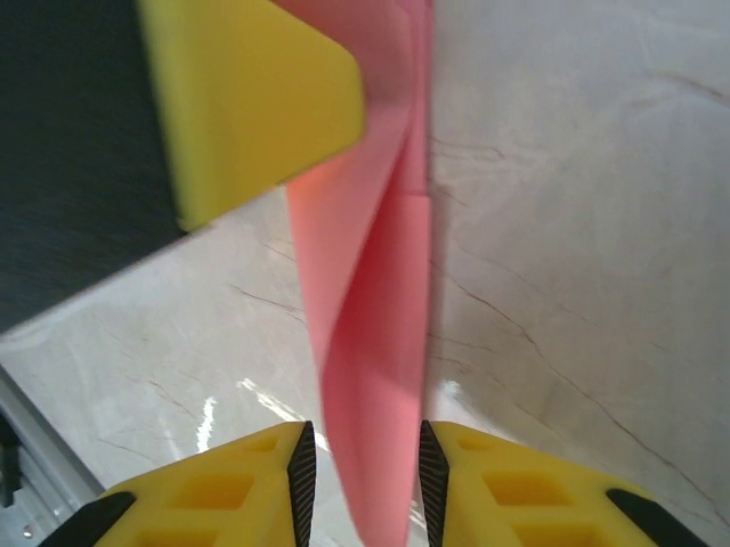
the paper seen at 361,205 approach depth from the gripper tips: 37 mm
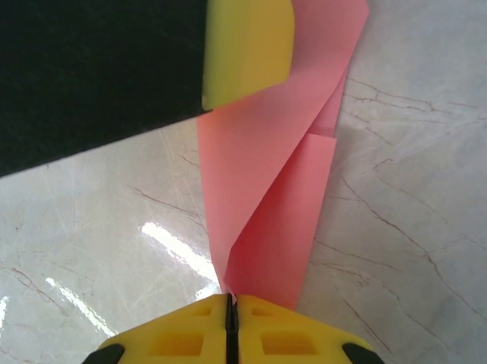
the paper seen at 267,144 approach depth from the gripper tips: 21 mm
